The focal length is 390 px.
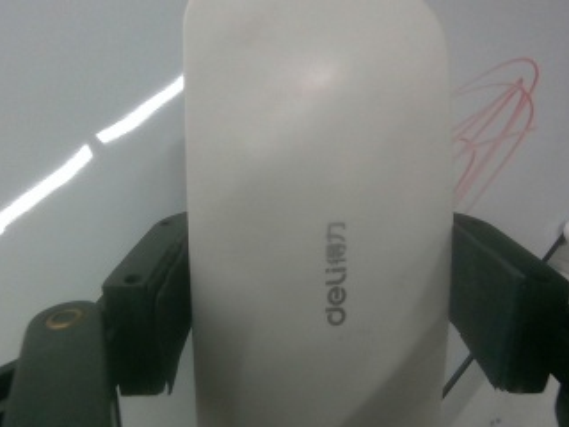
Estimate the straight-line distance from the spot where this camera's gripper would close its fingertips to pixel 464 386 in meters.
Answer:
0.140

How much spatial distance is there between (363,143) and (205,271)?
0.141 feet

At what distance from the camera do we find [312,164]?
7.9 cm

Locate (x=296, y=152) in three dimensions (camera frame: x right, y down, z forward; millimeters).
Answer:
(2, -13, 79)

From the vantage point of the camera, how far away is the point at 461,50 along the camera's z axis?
0.630ft

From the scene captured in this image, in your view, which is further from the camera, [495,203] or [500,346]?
[495,203]

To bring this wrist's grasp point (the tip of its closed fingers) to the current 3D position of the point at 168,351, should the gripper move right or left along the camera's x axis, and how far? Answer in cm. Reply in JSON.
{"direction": "left", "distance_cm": 3.1}

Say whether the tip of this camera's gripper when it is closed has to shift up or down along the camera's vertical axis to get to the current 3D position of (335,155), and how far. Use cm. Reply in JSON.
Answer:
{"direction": "up", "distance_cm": 1.8}

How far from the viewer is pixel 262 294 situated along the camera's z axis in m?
0.082

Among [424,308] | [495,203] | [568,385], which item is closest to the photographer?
[568,385]

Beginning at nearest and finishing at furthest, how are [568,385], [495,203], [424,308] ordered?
1. [568,385]
2. [424,308]
3. [495,203]

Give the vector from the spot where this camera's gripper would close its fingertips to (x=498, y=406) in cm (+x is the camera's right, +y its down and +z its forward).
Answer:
(9.4, 8.6, 7.2)

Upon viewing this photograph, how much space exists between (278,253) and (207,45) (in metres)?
0.046

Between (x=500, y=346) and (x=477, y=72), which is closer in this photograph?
(x=500, y=346)

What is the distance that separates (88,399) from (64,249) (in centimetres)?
12.2

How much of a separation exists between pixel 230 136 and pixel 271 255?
2.6 cm

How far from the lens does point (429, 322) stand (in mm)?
88

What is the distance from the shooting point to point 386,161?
8.1 cm

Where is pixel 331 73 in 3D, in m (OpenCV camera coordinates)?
(0.010, -0.029, 0.079)

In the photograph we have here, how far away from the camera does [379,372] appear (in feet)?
0.282

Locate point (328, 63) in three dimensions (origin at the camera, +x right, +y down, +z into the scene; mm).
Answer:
(9, -31, 79)

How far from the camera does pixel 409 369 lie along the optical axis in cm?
8.8

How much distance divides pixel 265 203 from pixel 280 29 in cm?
3.6

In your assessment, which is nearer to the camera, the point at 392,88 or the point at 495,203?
the point at 392,88

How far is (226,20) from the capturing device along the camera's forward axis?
3.13 inches

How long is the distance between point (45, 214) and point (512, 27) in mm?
246

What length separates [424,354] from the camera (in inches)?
3.48
